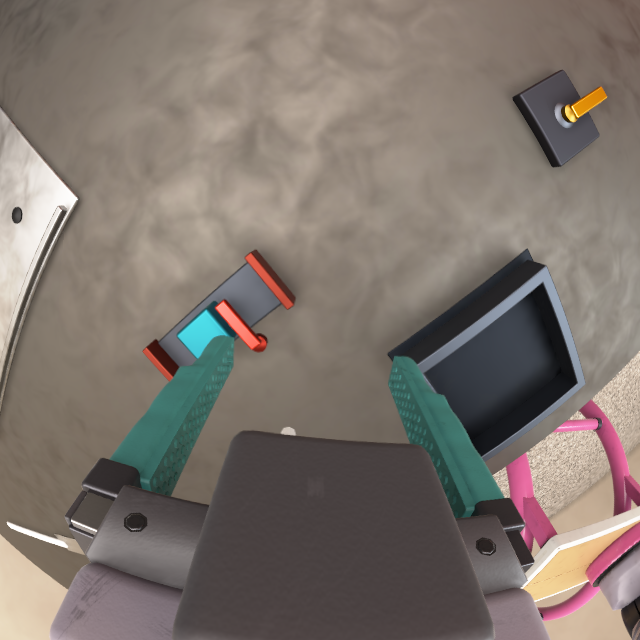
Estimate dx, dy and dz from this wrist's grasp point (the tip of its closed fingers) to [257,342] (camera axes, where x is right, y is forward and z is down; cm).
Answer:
(-5.2, 12.4, -0.1)

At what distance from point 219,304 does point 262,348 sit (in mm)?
56

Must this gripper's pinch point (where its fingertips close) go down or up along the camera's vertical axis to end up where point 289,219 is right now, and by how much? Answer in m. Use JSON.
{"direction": "up", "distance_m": 0.126}

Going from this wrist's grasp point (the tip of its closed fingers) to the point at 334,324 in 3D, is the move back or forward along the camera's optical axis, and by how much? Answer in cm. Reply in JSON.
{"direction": "forward", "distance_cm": 20.4}

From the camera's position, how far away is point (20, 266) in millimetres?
334

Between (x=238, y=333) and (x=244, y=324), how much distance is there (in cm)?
1.0

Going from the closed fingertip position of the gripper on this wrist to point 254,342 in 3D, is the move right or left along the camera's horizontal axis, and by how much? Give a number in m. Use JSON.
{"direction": "left", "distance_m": 0.055}

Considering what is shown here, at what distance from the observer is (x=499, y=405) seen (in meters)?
0.41

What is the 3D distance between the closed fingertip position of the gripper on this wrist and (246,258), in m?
0.19

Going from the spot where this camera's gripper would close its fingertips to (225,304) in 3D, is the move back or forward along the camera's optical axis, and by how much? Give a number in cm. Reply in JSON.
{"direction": "forward", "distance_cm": 11.3}

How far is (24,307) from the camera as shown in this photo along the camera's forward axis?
350 mm

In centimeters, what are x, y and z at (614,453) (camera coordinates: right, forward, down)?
(70.0, 52.3, 31.7)

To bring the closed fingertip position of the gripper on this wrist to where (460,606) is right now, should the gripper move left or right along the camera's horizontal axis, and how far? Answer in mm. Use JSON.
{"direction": "right", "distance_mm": 17}

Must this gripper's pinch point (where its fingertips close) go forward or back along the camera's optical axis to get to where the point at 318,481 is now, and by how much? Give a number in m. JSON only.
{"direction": "back", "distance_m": 0.128}

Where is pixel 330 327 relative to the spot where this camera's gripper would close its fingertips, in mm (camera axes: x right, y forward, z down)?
(15, 205, -13)

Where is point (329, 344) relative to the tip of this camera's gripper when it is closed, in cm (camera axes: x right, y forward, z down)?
(1.4, 21.1, 0.7)

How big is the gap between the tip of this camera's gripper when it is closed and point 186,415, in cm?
8.1

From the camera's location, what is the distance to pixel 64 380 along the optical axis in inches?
15.72

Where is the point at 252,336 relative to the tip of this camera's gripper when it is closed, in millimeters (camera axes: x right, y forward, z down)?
(-56, 122, -7)
